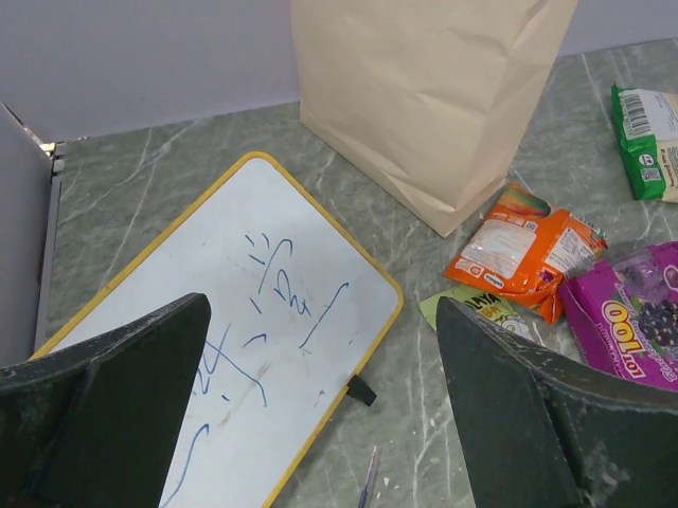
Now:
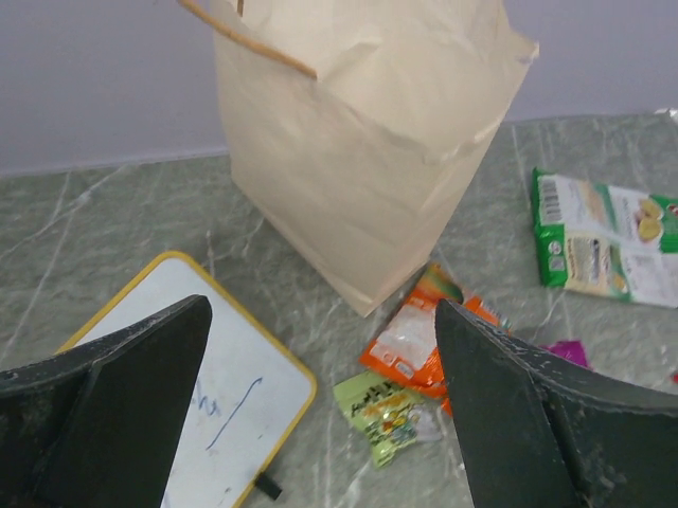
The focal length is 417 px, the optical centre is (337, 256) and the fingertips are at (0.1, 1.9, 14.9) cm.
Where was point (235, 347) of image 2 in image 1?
[321, 250]
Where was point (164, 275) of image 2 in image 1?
[246, 179]
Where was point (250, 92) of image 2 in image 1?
out of view
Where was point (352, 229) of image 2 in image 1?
[435, 106]
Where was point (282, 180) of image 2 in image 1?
[359, 75]
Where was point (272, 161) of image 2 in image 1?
[349, 54]
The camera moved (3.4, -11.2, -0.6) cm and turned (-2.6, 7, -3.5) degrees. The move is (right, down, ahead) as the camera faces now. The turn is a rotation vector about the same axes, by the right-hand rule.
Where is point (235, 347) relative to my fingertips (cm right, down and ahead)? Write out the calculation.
Same point in image 1: (321, 250)
Lens distortion: small
Corrected for the turn = (321, 250) rotated by (2.6, -7, 3.5) degrees = (270, 228)
Disparity in y = 228 - 347 = -119 px
Pixels from centre = 228 - 256 = -28 px
Depth = (focal length * move down - pixels from centre * move ahead) / disparity = (417 * (-11.2) - (-28) * (-0.6)) / (-119) = (-4670.4 - 16.8) / (-119) = -4687.2 / (-119) = 39.4 cm
Right of the camera = (x - centre x) * depth / focal length = (235 - 337) * 39.4 / 417 = -9.6 cm
Down from the camera = (y - centre y) * depth / focal length = (347 - 256) * 39.4 / 417 = 8.6 cm
Offset = (right, down, depth) - fingertips = (-9.6, 8.6, 39.4) - (0.1, 1.9, 14.9) = (-9.7, 6.7, 24.5) cm
Between the fingers? no
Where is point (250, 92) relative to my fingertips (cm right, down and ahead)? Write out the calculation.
Same point in image 1: out of view, so can't triangulate
Depth by eye ~ 30.8 cm
Right of the camera = (x - centre x) * depth / focal length = (250 - 337) * 30.8 / 417 = -6.4 cm
Down from the camera = (y - centre y) * depth / focal length = (92 - 256) * 30.8 / 417 = -12.1 cm
Offset = (right, down, depth) - fingertips = (-6.4, -12.1, 30.8) - (0.1, 1.9, 14.9) = (-6.5, -14.0, 15.9) cm
Between the fingers? no
